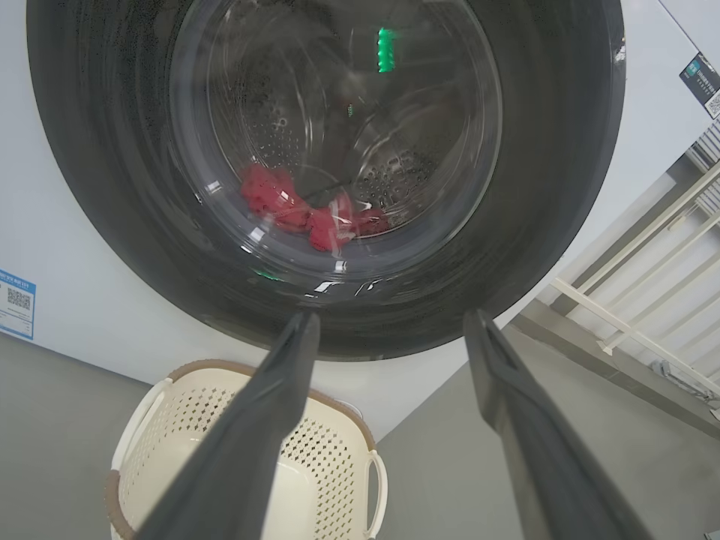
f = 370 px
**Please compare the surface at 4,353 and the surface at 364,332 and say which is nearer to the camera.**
The surface at 364,332

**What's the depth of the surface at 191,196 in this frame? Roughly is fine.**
Approximately 37cm

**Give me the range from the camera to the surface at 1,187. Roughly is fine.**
Approximately 36cm

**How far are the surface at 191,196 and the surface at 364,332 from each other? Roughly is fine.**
Approximately 22cm

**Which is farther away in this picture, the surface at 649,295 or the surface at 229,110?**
The surface at 649,295

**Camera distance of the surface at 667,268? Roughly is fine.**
Approximately 125cm

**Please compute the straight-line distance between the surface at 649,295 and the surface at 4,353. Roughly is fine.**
Approximately 181cm

